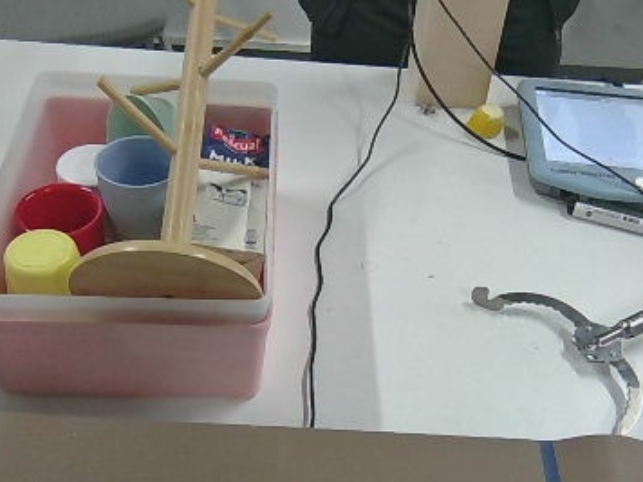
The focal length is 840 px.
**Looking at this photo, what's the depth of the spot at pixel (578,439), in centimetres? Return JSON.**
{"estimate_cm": 59.2}

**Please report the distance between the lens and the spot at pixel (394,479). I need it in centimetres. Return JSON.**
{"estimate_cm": 56.0}

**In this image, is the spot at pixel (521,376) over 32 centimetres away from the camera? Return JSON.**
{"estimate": true}

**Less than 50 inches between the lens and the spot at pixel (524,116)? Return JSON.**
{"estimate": true}

